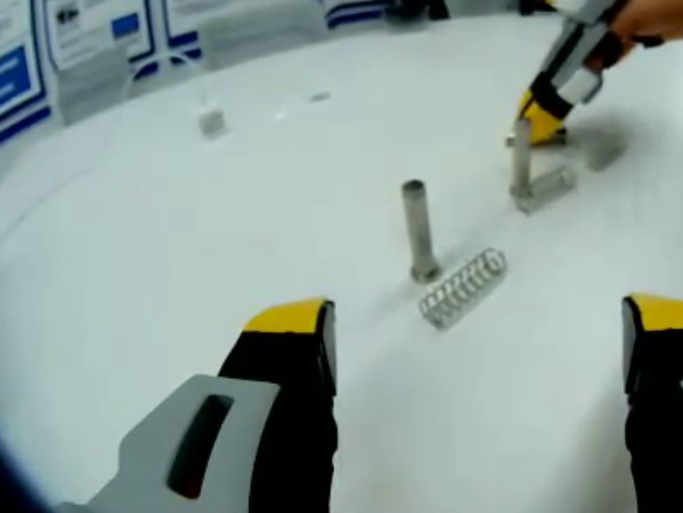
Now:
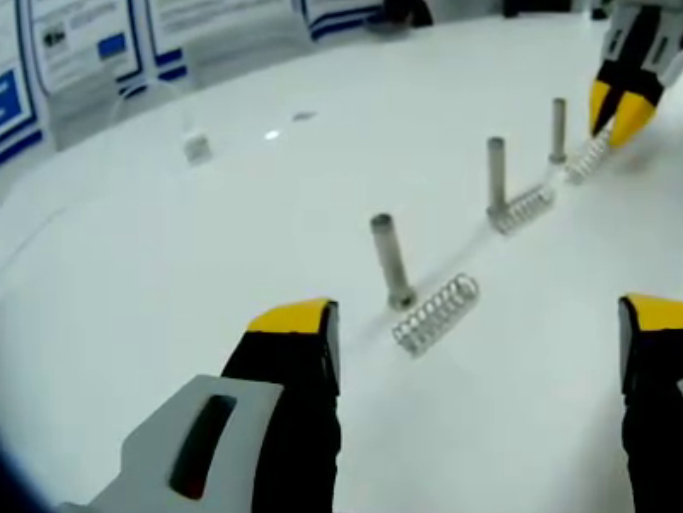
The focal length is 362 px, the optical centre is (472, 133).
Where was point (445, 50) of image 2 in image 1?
[462, 41]
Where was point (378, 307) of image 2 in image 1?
[399, 280]
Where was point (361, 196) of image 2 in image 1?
[377, 174]
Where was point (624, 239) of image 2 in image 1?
[644, 223]
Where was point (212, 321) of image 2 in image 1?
[222, 290]
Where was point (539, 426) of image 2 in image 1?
[564, 402]
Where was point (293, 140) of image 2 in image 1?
[309, 120]
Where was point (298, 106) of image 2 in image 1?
[315, 87]
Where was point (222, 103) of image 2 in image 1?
[236, 83]
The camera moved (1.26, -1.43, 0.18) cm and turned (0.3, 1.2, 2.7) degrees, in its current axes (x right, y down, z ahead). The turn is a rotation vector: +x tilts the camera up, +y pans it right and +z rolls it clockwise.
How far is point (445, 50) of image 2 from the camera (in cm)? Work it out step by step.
In image 1: (462, 41)
Lens distortion: small
Corrected for the turn = (462, 41) rotated by (-0.3, -1.2, -2.7) degrees = (450, 44)
Parallax in y = 44 − 50 = -6 px, too small to triangulate
Estimated depth ≈ 88.8 cm
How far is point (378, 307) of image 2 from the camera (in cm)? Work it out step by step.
In image 1: (399, 280)
Lens distortion: too large to triangulate
Estimated depth ≈ 18.3 cm
